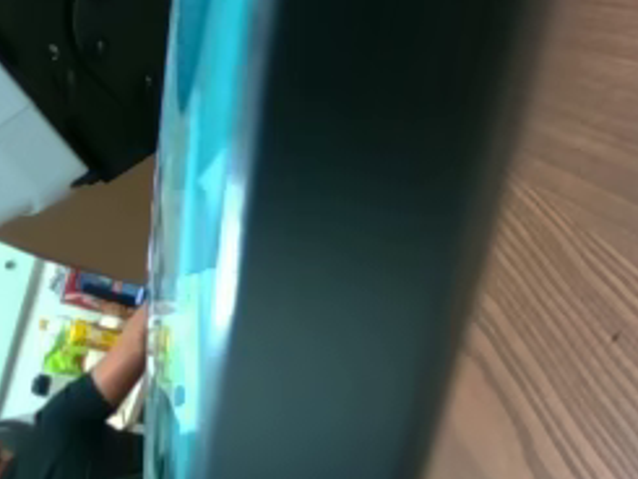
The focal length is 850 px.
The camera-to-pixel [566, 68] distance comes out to 0.575 meters.
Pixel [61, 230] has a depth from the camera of 0.887 meters.
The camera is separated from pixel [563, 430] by 0.476 meters.
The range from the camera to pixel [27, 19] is 0.195 meters.
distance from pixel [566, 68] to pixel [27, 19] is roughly 0.443 meters
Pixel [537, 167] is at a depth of 0.573 meters.
